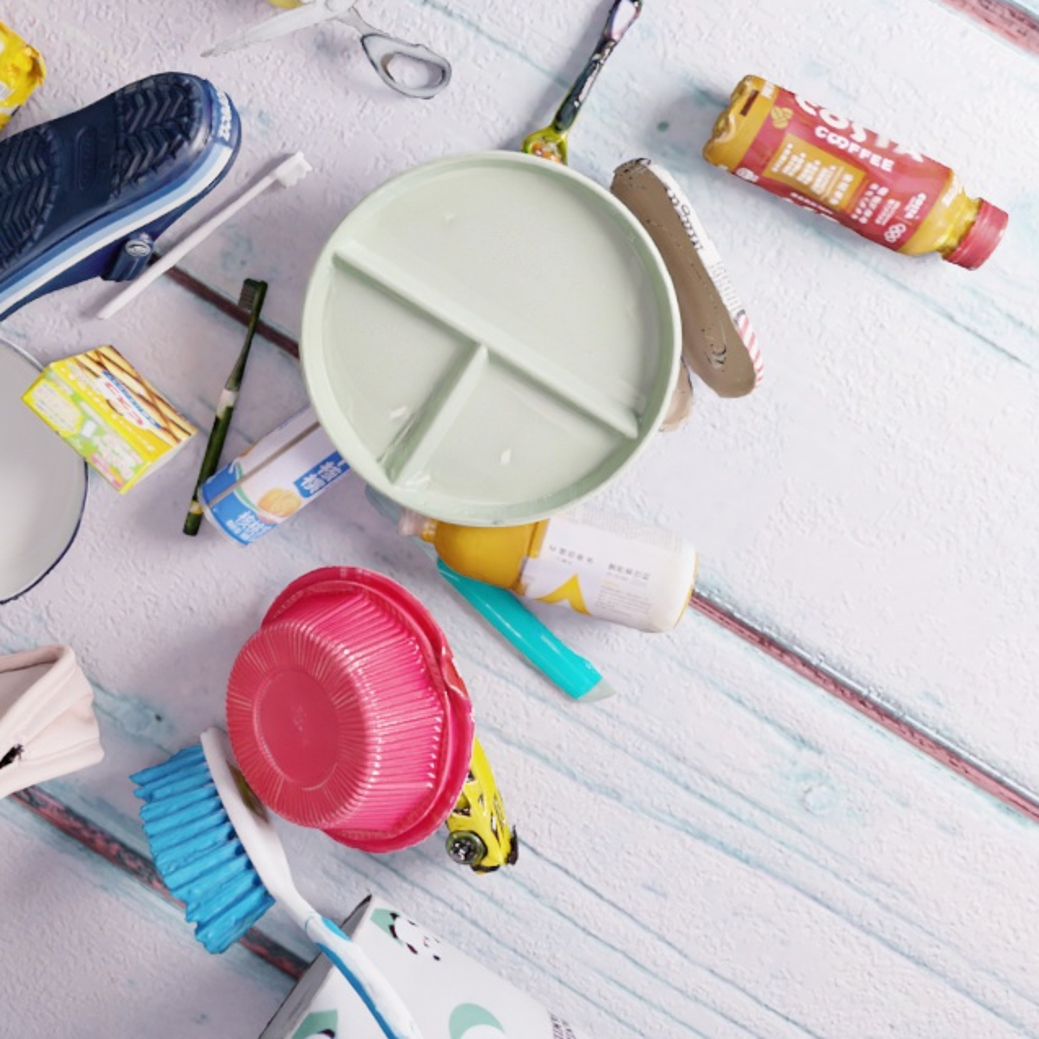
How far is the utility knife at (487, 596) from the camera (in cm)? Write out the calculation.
Opposite edges: (365, 490), (601, 698)
Physical size across the view ≈ 21.3 cm
Apparent size = √((601 − 365)² + (698 − 490)²) = 315 px
Focal length ≈ 1500 px
Depth = focal length × physical size / apparent size = 1500 × 21.3 / 315 = 101.4 cm
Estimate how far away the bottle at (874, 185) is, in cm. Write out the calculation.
Opposite edges: (720, 113), (997, 246)
Physical size across the view ≈ 18.3 cm
Apparent size = √((997 − 720)² + (246 − 113)²) = 307 px
Depth = focal length × physical size / apparent size = 1500 × 18.3 / 307 = 89.4 cm
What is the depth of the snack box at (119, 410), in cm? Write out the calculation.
Opposite edges: (53, 361), (160, 467)
Physical size across the view ≈ 9.7 cm
Apparent size = √((160 − 53)² + (467 − 361)²) = 151 px
Depth = focal length × physical size / apparent size = 1500 × 9.7 / 151 = 96.4 cm
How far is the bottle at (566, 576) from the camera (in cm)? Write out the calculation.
Opposite edges: (405, 513), (692, 593)
Physical size across the view ≈ 19.2 cm
Apparent size = √((692 − 405)² + (593 − 513)²) = 298 px
Depth = focal length × physical size / apparent size = 1500 × 19.2 / 298 = 96.6 cm
